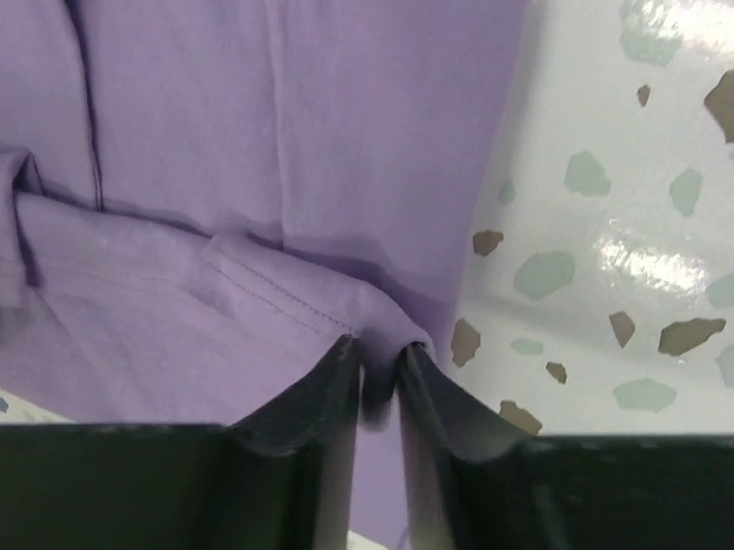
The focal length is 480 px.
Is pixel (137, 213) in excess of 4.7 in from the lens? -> Yes.
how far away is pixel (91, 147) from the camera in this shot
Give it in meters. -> 0.195 m.
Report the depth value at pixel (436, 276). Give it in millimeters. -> 159 mm.
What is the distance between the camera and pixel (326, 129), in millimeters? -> 158 mm.
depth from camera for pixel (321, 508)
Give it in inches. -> 2.3 in.
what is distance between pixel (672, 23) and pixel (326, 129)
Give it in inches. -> 3.9 in.
